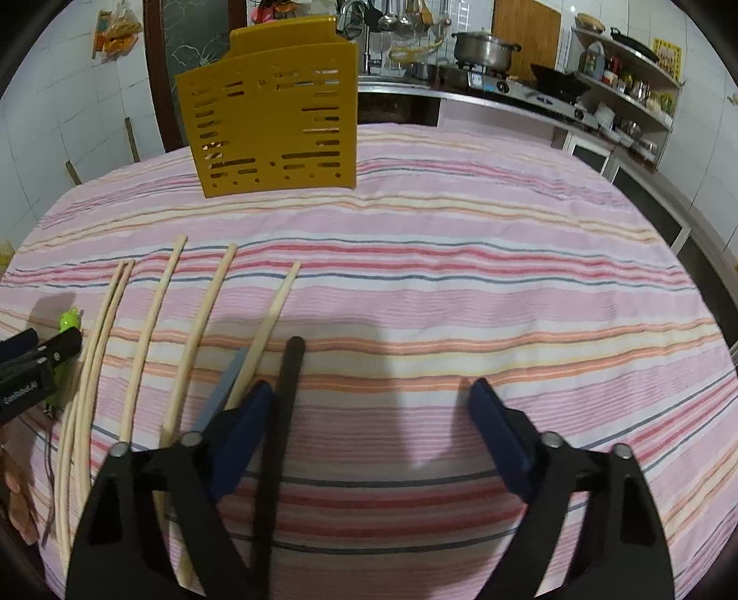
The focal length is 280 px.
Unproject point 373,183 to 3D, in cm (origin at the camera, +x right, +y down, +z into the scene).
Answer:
(0.3, -10.5, 23.5)

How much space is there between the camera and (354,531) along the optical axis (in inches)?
3.16

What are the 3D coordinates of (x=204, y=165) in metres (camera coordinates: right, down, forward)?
(-0.152, -0.126, 0.206)

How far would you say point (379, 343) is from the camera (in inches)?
5.27

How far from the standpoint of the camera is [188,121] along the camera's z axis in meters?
0.169

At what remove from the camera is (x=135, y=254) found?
0.176 m

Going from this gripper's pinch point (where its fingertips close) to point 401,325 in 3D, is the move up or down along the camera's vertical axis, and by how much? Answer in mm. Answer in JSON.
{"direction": "up", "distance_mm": 25}

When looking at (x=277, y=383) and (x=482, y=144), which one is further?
(x=482, y=144)

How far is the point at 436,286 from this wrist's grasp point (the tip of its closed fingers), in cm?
6.4

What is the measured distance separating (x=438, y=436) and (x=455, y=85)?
1.229 m

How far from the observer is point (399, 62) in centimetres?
99.1

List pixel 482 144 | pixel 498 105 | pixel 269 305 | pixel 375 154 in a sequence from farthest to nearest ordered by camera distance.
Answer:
1. pixel 498 105
2. pixel 482 144
3. pixel 375 154
4. pixel 269 305

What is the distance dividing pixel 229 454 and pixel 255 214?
181 mm

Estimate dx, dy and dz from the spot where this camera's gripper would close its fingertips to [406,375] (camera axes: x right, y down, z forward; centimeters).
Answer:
(1.5, -0.4, -0.6)

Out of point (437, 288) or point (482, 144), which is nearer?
point (437, 288)

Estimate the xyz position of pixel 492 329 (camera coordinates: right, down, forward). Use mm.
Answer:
(64, 14, 139)

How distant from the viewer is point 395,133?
314mm

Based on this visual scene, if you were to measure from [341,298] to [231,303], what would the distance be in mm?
62

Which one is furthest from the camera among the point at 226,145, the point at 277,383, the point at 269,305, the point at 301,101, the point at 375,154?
the point at 375,154

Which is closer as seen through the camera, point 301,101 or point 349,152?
point 301,101

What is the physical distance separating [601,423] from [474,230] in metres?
0.153

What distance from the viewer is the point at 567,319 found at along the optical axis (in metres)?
0.142

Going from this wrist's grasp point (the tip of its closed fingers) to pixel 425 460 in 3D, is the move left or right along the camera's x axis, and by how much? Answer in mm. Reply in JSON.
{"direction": "right", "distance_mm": 21}

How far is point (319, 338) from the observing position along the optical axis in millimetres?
135

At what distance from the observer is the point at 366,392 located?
11.9 centimetres

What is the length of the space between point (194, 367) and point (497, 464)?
0.139 metres

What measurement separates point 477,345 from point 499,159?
269mm
